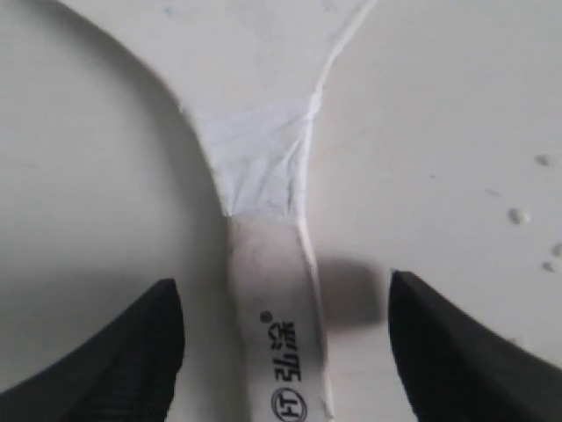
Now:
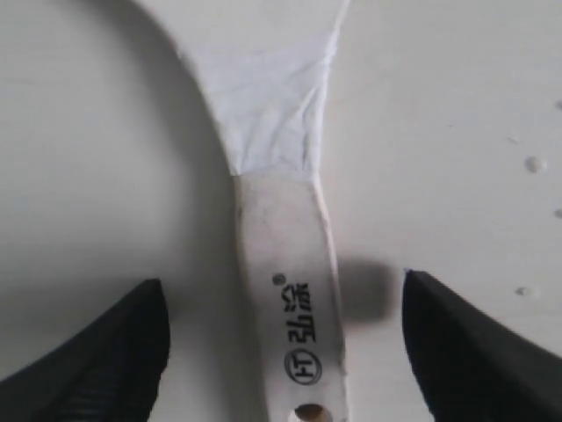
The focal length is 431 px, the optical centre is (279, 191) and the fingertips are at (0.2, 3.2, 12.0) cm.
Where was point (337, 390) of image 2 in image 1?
out of view
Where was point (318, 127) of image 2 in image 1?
[302, 175]
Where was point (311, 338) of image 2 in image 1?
[296, 376]
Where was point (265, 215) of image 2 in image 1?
[254, 254]
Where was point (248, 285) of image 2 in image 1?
[238, 319]
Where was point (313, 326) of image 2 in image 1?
[298, 365]
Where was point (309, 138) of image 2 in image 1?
[294, 185]
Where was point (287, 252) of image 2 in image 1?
[273, 290]
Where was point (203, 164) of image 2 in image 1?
[202, 206]
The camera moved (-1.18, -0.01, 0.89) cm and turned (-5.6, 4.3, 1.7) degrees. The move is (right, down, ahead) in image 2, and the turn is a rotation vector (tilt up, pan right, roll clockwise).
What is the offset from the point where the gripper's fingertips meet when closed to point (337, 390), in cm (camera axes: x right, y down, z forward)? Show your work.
Match in image 1: out of view, so can't triangulate
Depth by eye: about 12.4 cm
Right of the camera = (x - centre x) * depth / focal length = (337 - 279) * 12.4 / 431 = 1.7 cm
Down from the camera = (y - centre y) * depth / focal length = (390 - 191) * 12.4 / 431 = 5.7 cm
Offset = (right, down, depth) - fingertips = (1.7, 5.7, 12.4) - (0.2, 3.2, 12.0) = (1.5, 2.5, 0.4) cm
Between the fingers? no
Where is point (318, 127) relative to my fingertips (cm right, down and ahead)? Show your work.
Match in image 1: (302, 175)
Lens distortion: small
Corrected for the turn = (302, 175) rotated by (5.6, -4.3, -1.7) degrees = (269, 132)
Parallax in x = 269 - 318 = -49 px
Pixels from centre = 269 - 279 = -10 px
Depth = (focal length * move right - pixels from centre * move ahead) / parallax = (431 * (-1.18) - (-10) * 0.89) / (-49) = (-508.58 - (-8.9)) / (-49) = -499.68 / (-49) = 10.2 cm
Right of the camera = (x - centre x) * depth / focal length = (318 - 279) * 10.2 / 431 = 0.9 cm
Down from the camera = (y - centre y) * depth / focal length = (127 - 191) * 10.2 / 431 = -1.5 cm
Offset = (right, down, depth) - fingertips = (0.9, -1.5, 10.2) - (0.2, 3.2, 12.0) = (0.7, -4.7, -1.8) cm
Between the fingers? no
